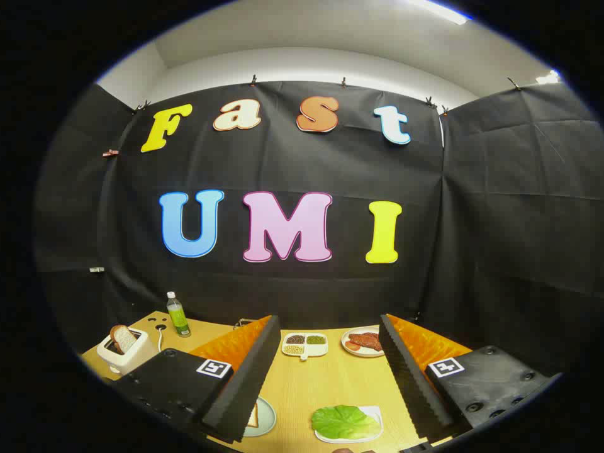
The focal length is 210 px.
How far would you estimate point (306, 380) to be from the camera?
1.391 ft

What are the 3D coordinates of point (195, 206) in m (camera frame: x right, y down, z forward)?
(-0.473, -0.103, 0.828)

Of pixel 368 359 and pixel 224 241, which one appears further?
pixel 224 241

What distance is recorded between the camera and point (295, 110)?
87.4 centimetres

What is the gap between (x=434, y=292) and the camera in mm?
830

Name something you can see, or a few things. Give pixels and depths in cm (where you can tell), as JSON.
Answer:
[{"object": "white tray", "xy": [374, 414]}, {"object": "pale round plate", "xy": [265, 421]}, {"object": "leafy greens", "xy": [343, 421]}, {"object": "white toaster", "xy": [129, 353]}, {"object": "wooden table", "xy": [328, 384], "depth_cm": 39.9}, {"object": "green bottle", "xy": [178, 314], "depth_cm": 61.1}]

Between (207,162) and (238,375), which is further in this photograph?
(207,162)

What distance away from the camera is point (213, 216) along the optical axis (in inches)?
32.66

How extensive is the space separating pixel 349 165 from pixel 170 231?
88.4cm

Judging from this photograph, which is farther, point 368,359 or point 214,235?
point 214,235

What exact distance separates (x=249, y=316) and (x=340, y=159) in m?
0.895

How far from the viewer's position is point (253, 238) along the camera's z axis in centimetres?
83.1

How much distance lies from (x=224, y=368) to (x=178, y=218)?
930 millimetres

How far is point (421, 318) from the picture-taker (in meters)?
0.855

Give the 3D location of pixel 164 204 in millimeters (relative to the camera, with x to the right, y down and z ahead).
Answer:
(-659, -123, 818)

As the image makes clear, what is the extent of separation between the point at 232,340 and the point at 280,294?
768mm

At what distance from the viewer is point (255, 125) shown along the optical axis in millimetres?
862

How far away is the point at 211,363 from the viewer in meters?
0.066
